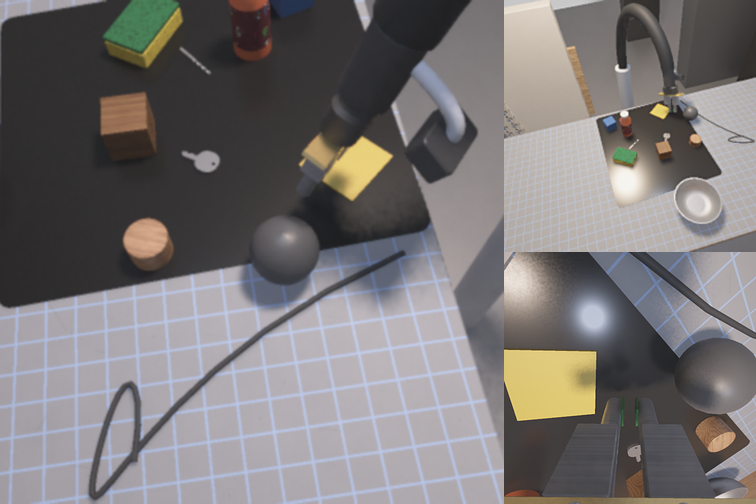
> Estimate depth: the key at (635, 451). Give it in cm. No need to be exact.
about 23 cm
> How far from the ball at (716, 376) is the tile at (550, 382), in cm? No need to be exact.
about 13 cm
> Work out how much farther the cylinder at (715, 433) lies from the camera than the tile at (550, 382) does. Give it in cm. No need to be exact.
about 8 cm
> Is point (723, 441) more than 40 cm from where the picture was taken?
no
